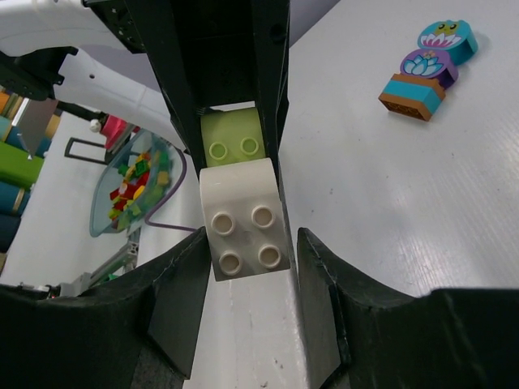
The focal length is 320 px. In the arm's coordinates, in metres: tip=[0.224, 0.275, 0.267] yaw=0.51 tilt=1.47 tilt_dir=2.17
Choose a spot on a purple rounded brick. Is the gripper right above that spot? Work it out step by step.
Purple rounded brick: pixel (430, 64)
Going straight down, the gripper lands at: (254, 232)
Gap right in the image ≈ 0.075 m
Gap up in the image ≈ 0.269 m
Image right, in the arm's axes = (cos(yaw), sin(yaw)) = (cos(0.51), sin(0.51)) = (0.873, 0.488)
Image up, in the arm's axes = (-sin(yaw), cos(yaw)) = (-0.488, 0.873)
Move = gap right × image right + gap up × image up = 0.075 × (0.873, 0.488) + 0.269 × (-0.488, 0.873) = (-0.066, 0.271) m
New position = tip + move = (0.224, 0.275) + (-0.066, 0.271) = (0.158, 0.546) m
Distance to move = √((-0.066)² + 0.271²) = 0.279 m
Lined up (within 0.02 m)? 0.279 ≥ 0.02, so no
